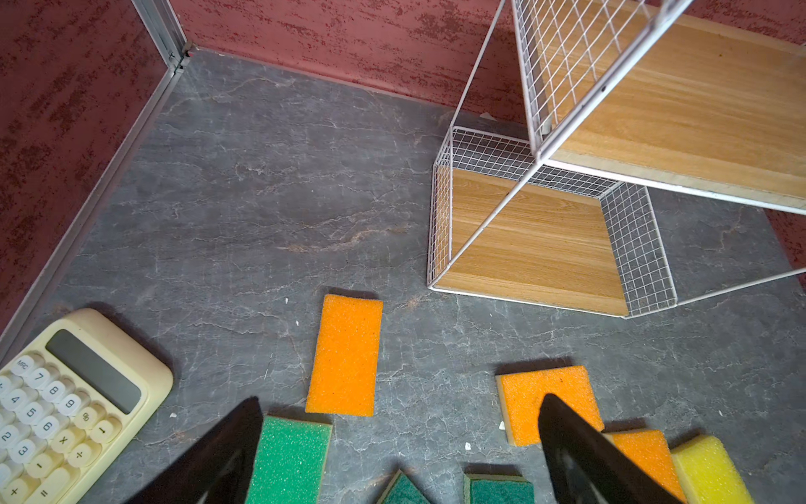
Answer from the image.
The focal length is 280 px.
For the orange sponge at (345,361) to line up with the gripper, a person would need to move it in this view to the right.
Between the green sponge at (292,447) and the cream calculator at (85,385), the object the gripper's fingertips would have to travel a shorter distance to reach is the green sponge.
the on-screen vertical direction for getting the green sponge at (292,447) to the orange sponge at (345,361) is up
